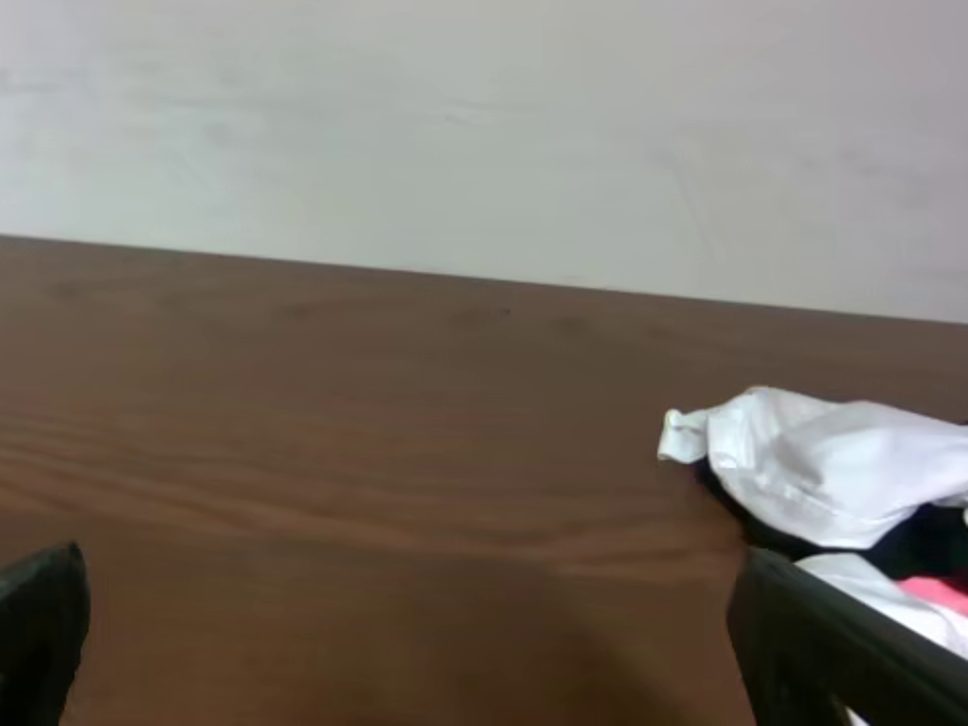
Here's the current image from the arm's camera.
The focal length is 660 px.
How far to the left or right of where the gripper is pointing is the white cloth at [831, 466]? Reply in plain English. 19.3 centimetres to the right, approximately.
Please report the distance between the lens and the white cloth at [831, 466]. Reply in plain English. About 29.7 centimetres.
